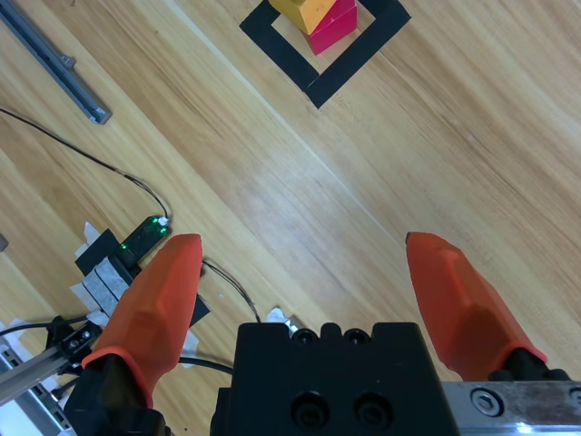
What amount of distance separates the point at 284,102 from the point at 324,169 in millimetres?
68

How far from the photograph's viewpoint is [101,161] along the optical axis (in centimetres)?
35.0

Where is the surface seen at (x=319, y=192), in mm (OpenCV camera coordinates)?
(25, -30, 315)

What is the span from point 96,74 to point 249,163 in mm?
175

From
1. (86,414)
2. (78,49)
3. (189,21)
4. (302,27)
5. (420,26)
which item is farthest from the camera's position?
(78,49)

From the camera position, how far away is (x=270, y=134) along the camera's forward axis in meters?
0.317

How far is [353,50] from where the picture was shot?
29.6cm

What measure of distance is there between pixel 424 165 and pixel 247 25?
0.195 meters

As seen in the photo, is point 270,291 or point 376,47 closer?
point 376,47

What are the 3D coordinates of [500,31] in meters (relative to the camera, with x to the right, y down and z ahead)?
(0.164, -0.151, 0.274)

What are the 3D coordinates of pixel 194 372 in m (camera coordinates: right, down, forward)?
(-0.097, 0.149, 0.358)

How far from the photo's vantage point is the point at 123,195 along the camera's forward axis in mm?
350

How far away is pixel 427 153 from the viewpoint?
0.967ft

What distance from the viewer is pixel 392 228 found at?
307 mm

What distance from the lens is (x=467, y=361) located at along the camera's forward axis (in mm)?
104

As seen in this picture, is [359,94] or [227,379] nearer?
[359,94]

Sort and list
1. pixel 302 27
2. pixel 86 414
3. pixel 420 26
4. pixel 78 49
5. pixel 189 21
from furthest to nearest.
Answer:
pixel 78 49 > pixel 189 21 > pixel 420 26 > pixel 302 27 > pixel 86 414

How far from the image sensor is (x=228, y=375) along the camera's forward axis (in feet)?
1.153

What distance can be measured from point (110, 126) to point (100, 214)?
88mm

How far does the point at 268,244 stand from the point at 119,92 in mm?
204

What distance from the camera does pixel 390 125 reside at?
297 mm

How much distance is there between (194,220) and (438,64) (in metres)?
0.251

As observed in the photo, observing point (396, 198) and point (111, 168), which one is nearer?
point (396, 198)
